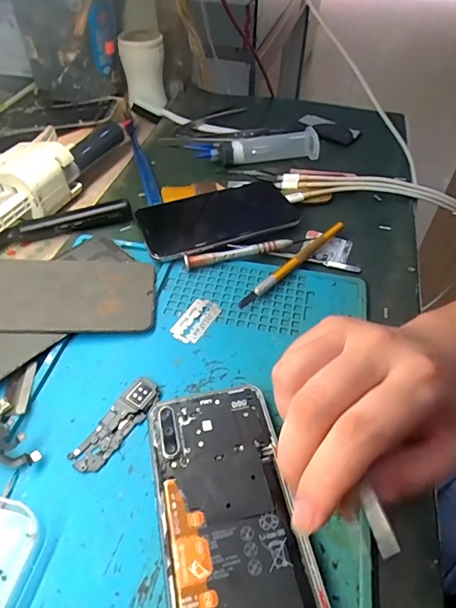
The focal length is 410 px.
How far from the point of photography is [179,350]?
0.288m

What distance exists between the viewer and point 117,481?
9.03 inches

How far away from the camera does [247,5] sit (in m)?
0.995

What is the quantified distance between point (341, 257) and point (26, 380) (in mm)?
259

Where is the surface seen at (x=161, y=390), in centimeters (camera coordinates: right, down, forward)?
(-4.3, 5.6, 26.8)

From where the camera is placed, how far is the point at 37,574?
0.200 metres

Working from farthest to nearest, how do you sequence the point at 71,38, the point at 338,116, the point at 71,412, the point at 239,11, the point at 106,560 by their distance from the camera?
the point at 239,11 → the point at 338,116 → the point at 71,38 → the point at 71,412 → the point at 106,560

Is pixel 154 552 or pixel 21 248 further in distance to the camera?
pixel 21 248

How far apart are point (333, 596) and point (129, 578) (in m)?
0.098

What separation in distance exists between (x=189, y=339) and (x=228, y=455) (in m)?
0.090

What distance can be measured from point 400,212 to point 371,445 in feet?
1.007

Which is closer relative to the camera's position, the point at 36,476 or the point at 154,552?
the point at 154,552

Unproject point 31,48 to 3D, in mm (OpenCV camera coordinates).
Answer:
(-228, -297, 481)

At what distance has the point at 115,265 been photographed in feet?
1.085

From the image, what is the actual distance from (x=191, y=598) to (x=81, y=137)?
462 millimetres

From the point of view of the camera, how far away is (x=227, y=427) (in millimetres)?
245

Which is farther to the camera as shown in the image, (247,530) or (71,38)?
(71,38)

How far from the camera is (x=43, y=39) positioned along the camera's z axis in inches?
18.56

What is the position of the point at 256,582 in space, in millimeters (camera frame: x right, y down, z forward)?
(13, 130, 194)

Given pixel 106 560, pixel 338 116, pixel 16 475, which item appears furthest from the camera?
pixel 338 116

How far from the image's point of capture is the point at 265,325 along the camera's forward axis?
30.7 cm

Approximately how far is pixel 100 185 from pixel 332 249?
0.803 feet

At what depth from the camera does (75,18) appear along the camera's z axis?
45.4 centimetres
